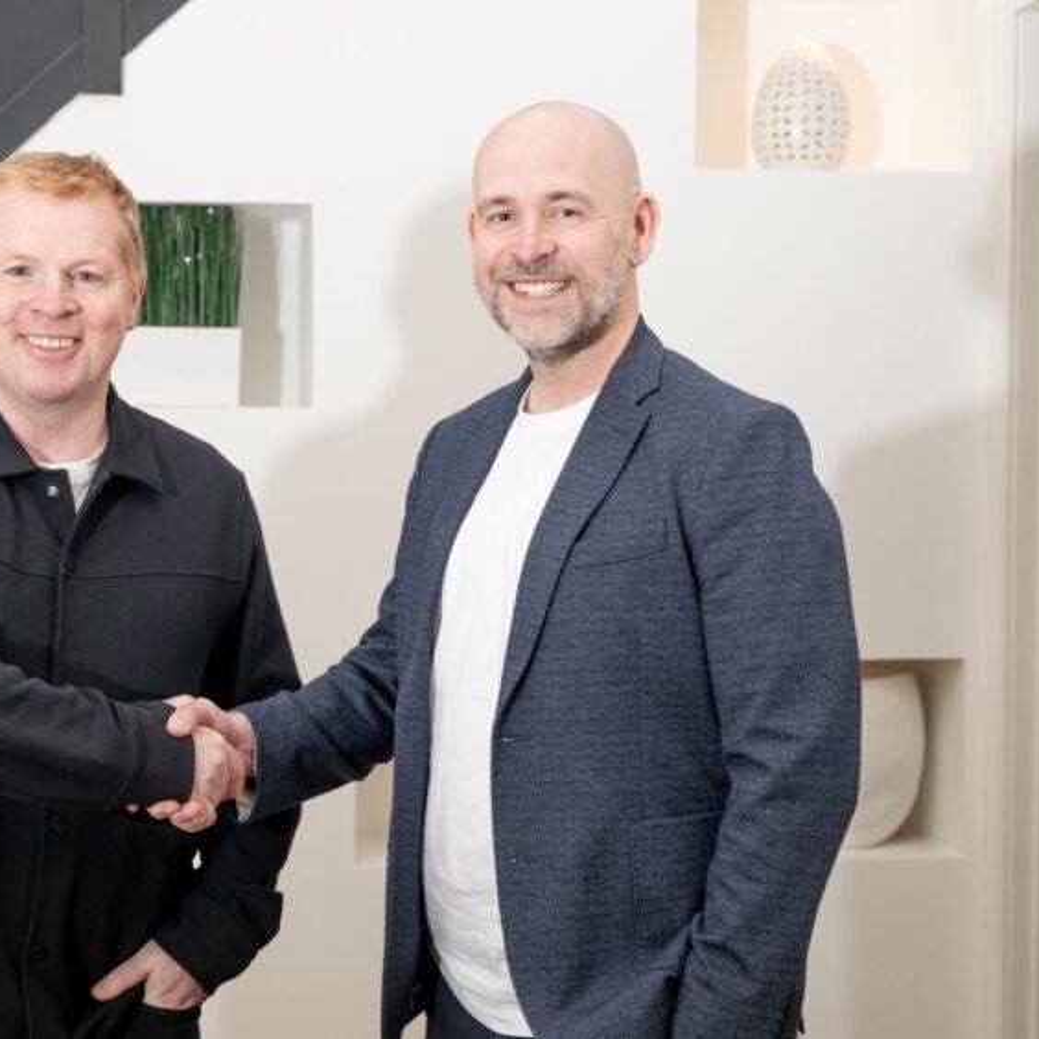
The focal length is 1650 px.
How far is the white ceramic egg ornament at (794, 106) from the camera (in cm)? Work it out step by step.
Edge pixels: (800, 42), (800, 169)
Real span ≈ 22.0 cm
Span in the image = 169 − 42 = 127 px
Depth = focal length × real span / span in the image = 1650 × 22.0 / 127 = 285.8 cm
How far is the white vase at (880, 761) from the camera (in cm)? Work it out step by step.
Edge pixels: (898, 672), (880, 846)
Real span ≈ 30.3 cm
Span in the image = √((898 − 880)² + (846 − 672)²) = 175 px
Depth = focal length × real span / span in the image = 1650 × 30.3 / 175 = 285.7 cm
